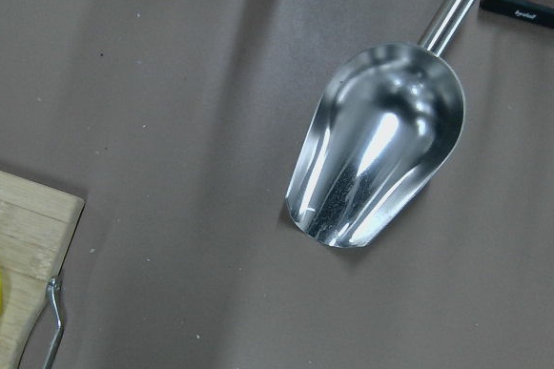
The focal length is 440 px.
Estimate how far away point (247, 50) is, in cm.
35.1
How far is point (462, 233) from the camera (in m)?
0.334
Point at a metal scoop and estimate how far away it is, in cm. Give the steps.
Location: (387, 123)
Edges: (329, 83), (456, 140)
Size in the image = √((456 - 329)² + (140 - 83)²) = 139 px
True size ≈ 9.5 cm
Depth = focal length × true size / size in the image = 440 × 9.5 / 139 = 30.1 cm
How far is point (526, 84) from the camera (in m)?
0.346
